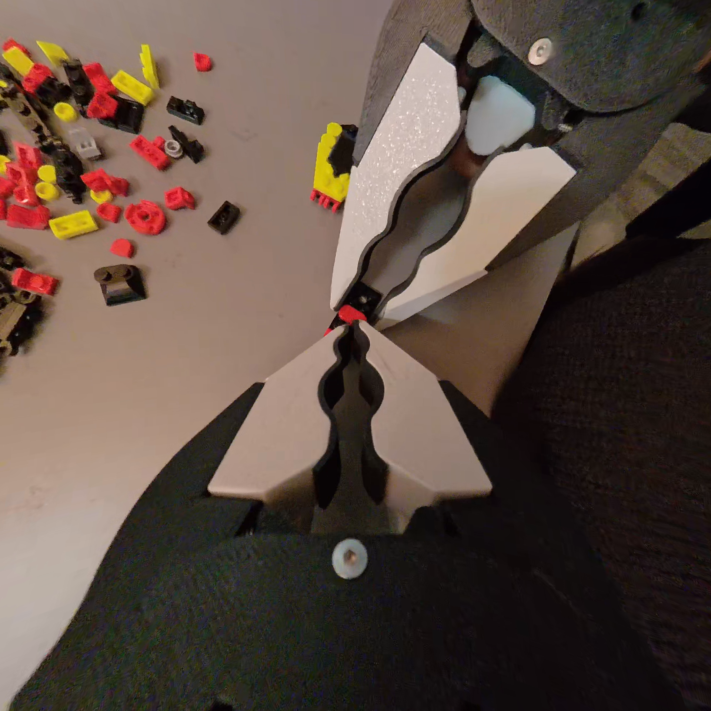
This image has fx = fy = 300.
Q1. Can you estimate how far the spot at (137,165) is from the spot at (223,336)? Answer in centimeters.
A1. Around 9.6 cm, point to point.

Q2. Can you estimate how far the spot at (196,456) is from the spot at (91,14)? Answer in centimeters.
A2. Around 23.7 cm, point to point.

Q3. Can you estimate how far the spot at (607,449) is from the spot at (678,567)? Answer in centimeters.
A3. Around 4.0 cm, point to point.

